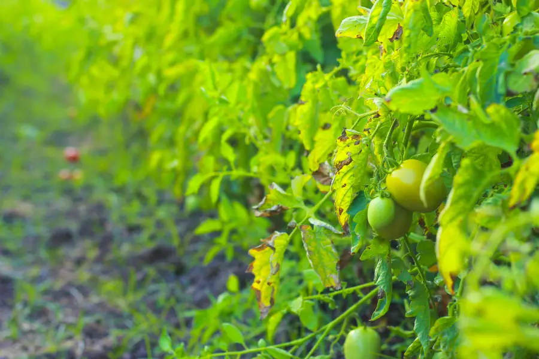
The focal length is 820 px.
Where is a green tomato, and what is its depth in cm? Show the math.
Pixel: (411, 185)
Edge pixels: (391, 172), (440, 204)
Apparent size = sqrt((440 - 391)^2 + (204 - 172)^2) = 59 px
Real size: about 5.9 cm
Depth = focal length * real size / apparent size = 820 * 5.9 / 59 = 82.0 cm
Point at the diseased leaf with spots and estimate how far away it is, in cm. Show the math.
Pixel: (457, 219)
Edge pixels: (449, 289), (472, 160)
Apparent size = sqrt((472 - 449)^2 + (289 - 160)^2) = 131 px
Real size: about 11.6 cm
Depth = focal length * real size / apparent size = 820 * 11.6 / 131 = 72.6 cm
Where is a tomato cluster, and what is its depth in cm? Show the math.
Pixel: (403, 200)
Edge pixels: (375, 231), (426, 165)
Apparent size = sqrt((426 - 375)^2 + (231 - 165)^2) = 83 px
Real size: about 8.6 cm
Depth = focal length * real size / apparent size = 820 * 8.6 / 83 = 85.0 cm
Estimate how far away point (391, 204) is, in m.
0.845
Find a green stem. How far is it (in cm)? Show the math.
Pixel: (418, 267)
Edge pixels: (404, 236), (434, 307)
Apparent size = sqrt((434 - 404)^2 + (307 - 236)^2) = 77 px
Real size: about 8.8 cm
Depth = focal length * real size / apparent size = 820 * 8.8 / 77 = 93.7 cm
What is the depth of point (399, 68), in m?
0.887
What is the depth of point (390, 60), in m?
0.895
